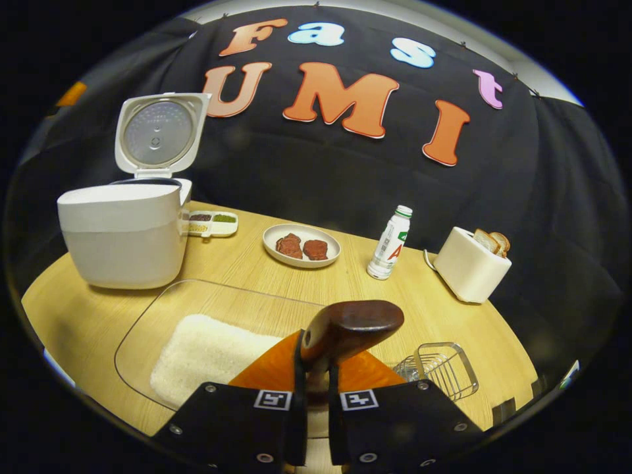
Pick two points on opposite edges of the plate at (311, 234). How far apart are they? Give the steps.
True size: about 21.0 cm
Edges: (262, 235), (337, 256)
Size in the image = sqrt((337 - 262)^2 + (256 - 235)^2) = 78 px
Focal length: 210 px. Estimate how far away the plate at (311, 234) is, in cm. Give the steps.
Distance = focal length * true size / size in the image = 210 * 21.0 / 78 = 56.5 cm
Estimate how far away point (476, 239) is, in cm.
46.3
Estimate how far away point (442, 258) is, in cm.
57.4
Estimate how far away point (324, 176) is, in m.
0.718
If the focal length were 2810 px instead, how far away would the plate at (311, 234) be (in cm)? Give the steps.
Distance = focal length * true size / size in the image = 2810 * 21.0 / 78 = 756.5 cm
